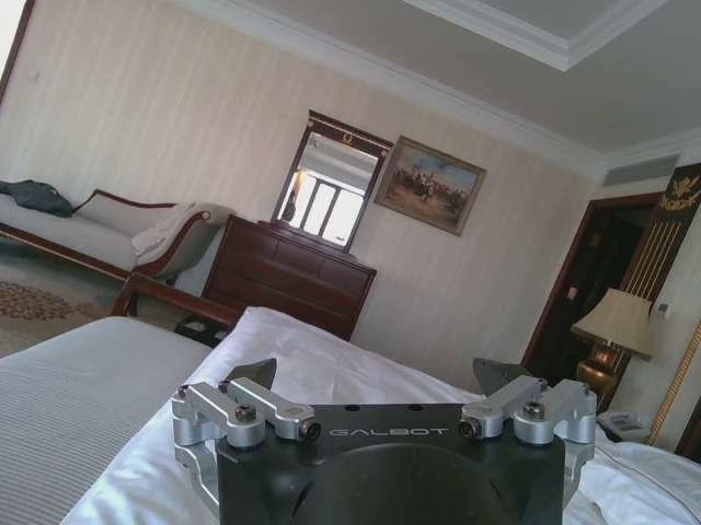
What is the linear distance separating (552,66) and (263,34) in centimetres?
223.7

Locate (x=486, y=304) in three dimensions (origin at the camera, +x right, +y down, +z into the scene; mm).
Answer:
(1179, 318, 3798)

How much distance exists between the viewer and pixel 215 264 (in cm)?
319.4

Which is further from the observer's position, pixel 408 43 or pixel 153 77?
pixel 153 77

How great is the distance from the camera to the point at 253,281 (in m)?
3.217

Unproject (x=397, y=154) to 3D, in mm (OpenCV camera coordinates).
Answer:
(373, -962, 3647)

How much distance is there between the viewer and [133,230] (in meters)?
3.431

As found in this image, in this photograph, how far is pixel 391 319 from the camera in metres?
3.758

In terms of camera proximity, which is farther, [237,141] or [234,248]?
[237,141]

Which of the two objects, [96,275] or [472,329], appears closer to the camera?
[96,275]

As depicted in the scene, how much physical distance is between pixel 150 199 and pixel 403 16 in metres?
2.398

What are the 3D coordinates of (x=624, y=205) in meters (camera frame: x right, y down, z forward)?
(2.071, -0.484, 3.267)

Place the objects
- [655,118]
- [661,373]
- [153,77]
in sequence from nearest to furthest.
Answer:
1. [661,373]
2. [655,118]
3. [153,77]

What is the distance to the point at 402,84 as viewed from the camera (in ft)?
11.821

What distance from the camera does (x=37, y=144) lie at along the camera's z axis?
3.475m

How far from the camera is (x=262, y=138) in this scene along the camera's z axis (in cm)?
358.5

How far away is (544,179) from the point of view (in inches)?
147.50

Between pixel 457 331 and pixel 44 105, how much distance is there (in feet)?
12.825

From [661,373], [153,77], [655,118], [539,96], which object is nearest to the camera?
[661,373]

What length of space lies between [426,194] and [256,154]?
57.68 inches

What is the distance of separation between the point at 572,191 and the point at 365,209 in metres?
1.830

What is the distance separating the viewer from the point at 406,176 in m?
3.667

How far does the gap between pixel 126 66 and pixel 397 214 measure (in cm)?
252.3
